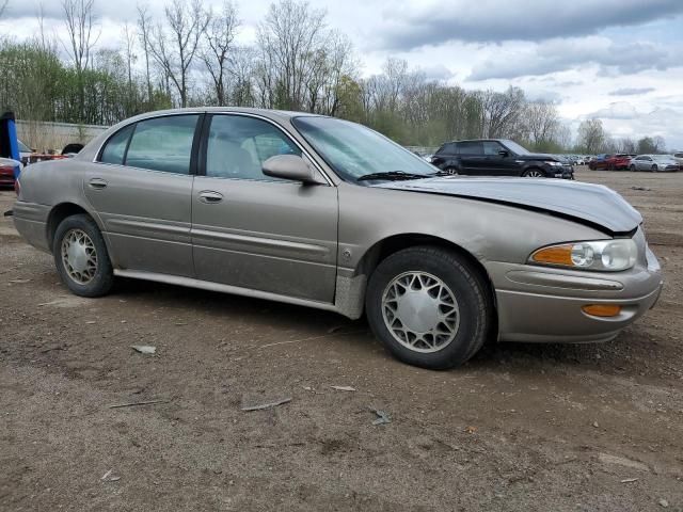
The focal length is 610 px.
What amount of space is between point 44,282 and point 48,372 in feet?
7.78

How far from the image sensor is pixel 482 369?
3494 mm

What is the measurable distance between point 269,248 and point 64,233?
2.07 meters

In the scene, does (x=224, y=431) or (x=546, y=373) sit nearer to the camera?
(x=224, y=431)

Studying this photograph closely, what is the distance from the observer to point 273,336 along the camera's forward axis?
402cm

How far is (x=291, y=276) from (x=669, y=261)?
4.70 meters

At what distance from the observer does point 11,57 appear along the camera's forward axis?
3269 cm

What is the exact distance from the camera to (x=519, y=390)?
3.21 m

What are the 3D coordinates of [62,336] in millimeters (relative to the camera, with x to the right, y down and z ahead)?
(-1846, 533, 4008)

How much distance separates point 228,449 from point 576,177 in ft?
114

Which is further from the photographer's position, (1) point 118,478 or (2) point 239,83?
(2) point 239,83

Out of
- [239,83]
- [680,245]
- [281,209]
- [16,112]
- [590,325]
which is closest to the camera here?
[590,325]

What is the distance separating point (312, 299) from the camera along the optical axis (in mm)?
3818

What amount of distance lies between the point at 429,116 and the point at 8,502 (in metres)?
74.8

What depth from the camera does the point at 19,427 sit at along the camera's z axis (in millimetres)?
2773

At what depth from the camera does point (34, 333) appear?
13.4 feet

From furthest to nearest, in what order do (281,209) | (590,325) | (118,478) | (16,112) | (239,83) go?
(239,83) > (16,112) > (281,209) > (590,325) > (118,478)

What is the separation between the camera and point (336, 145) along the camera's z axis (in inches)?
160

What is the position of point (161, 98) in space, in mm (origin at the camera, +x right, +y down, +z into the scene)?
(-11838, -10362, 39875)

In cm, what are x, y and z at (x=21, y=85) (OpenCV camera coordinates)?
(-1596, -850, 3025)

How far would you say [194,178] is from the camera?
4.18m

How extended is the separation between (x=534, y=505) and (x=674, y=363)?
1930mm

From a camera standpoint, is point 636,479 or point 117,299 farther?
point 117,299
